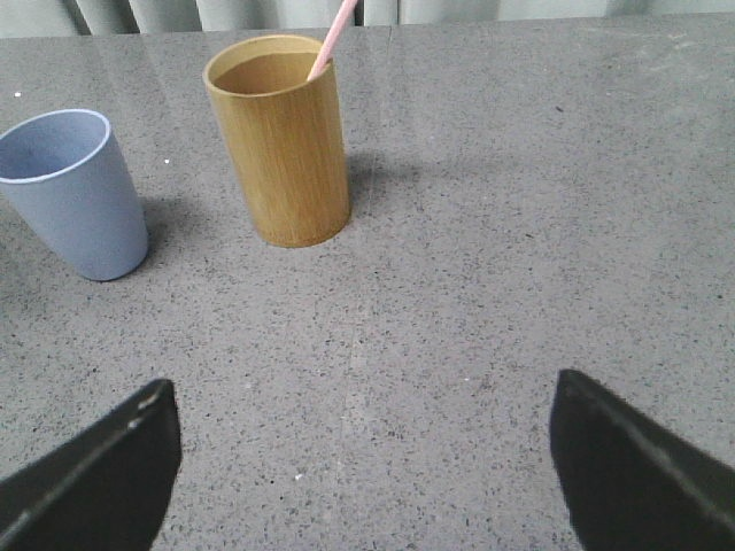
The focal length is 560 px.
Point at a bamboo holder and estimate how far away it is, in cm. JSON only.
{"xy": [279, 119], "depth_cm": 34.5}
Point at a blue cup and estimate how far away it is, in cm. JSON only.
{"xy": [64, 178], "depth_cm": 34.1}
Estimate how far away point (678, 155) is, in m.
0.470
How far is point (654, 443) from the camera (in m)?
0.084
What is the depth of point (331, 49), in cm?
34.6
